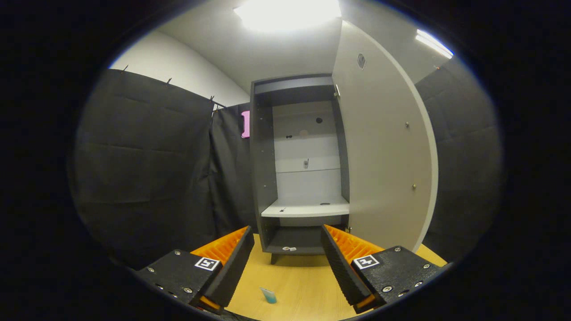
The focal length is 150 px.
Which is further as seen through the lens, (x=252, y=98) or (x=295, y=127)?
(x=295, y=127)

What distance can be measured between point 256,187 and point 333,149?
0.797ft

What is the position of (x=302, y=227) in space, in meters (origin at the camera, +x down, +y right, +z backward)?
(0.204, 0.038, -0.393)

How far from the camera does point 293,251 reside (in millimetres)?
260

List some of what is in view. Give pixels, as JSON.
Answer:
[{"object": "table", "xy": [299, 276]}]

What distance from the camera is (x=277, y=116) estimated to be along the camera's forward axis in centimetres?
42.6

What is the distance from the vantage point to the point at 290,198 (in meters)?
0.40

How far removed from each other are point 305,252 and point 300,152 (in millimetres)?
293

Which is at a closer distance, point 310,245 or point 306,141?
point 310,245

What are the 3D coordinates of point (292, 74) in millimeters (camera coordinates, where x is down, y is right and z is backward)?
(-248, 8, -281)

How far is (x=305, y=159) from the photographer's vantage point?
0.40 meters

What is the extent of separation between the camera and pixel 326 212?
248mm

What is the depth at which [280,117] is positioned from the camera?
0.42m

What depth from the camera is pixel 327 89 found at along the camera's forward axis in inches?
11.70

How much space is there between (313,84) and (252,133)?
18.4 cm

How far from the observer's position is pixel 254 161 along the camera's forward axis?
0.28 meters

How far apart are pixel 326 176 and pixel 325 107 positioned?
237 millimetres
